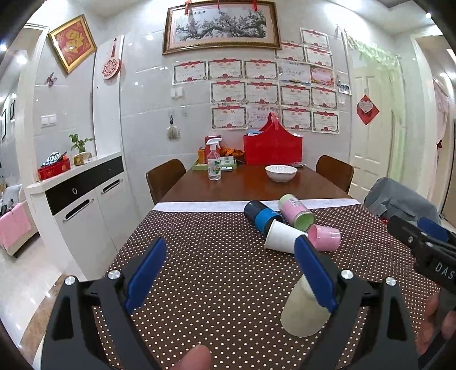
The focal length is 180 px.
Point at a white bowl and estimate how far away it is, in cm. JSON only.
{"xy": [278, 172], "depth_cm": 83.1}
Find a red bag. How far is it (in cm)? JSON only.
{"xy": [273, 147], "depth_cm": 117.7}
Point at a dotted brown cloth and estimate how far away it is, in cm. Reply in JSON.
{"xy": [219, 293], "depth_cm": 29.6}
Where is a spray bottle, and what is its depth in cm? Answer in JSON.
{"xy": [213, 157], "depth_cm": 91.0}
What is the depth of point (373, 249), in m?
0.34
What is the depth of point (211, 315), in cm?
24.6
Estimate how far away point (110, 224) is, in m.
1.19
